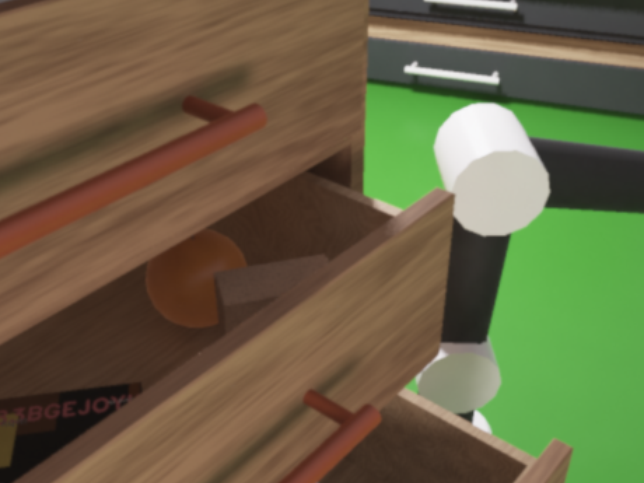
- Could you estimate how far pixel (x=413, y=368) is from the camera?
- 46.5 cm
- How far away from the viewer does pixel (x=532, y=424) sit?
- 81.0 cm
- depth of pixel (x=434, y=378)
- 67.0 cm
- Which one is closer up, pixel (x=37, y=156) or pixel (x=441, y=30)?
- pixel (x=37, y=156)
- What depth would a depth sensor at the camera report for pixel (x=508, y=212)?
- 58.2 cm
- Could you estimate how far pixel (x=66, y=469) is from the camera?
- 27.1 cm
